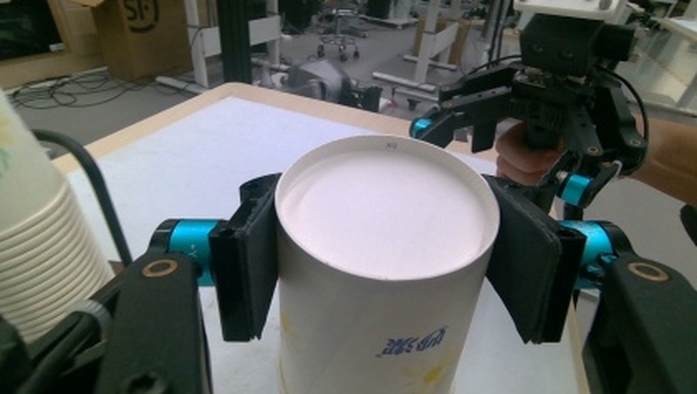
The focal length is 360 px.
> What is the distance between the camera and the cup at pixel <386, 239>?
Maybe 86mm.
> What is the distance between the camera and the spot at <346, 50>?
Maybe 3410mm.
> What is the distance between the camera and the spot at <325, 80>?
Maybe 1941mm.
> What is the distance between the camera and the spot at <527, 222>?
Maybe 82mm.
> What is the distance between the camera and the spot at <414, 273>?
Maybe 79mm.
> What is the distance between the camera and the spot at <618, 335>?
Maybe 61mm.
